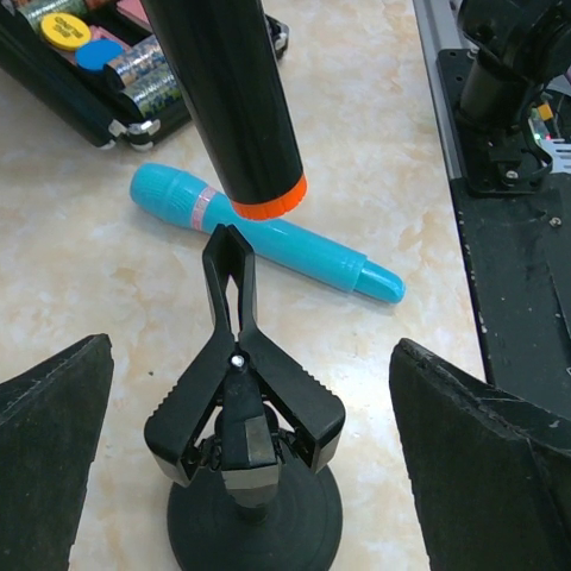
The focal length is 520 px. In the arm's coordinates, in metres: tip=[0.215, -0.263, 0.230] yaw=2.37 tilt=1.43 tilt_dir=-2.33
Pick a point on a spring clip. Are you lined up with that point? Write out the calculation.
Spring clip: pixel (244, 393)
Where the gripper would land if it went straight down: (245, 352)
Error right in the image ≈ 0.000 m
Error up in the image ≈ -0.014 m
Image right, in the arm's axes = (cos(yaw), sin(yaw)) = (cos(2.37), sin(2.37)) = (-0.717, 0.697)
Image up, in the arm's axes = (-sin(yaw), cos(yaw)) = (-0.697, -0.717)
Move = error right · image right + error up · image up = 0.000 · (-0.717, 0.697) + (-0.014) · (-0.697, -0.717) = (0.010, 0.010) m
Target = tip + move = (0.215, -0.263) + (0.010, 0.010) = (0.225, -0.253) m
Distance to move = √(0.010² + 0.010²) = 0.014 m
Lined up (within 0.02 m)? 0.014 < 0.02, so yes
